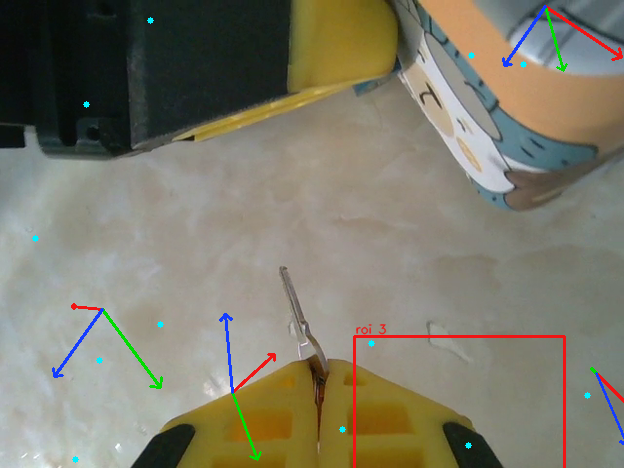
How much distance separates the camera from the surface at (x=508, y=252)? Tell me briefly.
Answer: That's 5 inches.
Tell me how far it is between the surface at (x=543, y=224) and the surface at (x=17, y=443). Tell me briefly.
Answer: I'd say 10 inches.
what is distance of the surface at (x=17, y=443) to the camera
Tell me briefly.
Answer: Looks like 8 inches.
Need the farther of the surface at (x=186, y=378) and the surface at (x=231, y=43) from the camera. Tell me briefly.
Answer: The surface at (x=186, y=378).
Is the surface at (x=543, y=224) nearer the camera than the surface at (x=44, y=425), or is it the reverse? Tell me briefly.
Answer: the surface at (x=543, y=224)
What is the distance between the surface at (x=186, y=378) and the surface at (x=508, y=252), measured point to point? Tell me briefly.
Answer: Around 5 inches.
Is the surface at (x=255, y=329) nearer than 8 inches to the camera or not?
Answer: yes
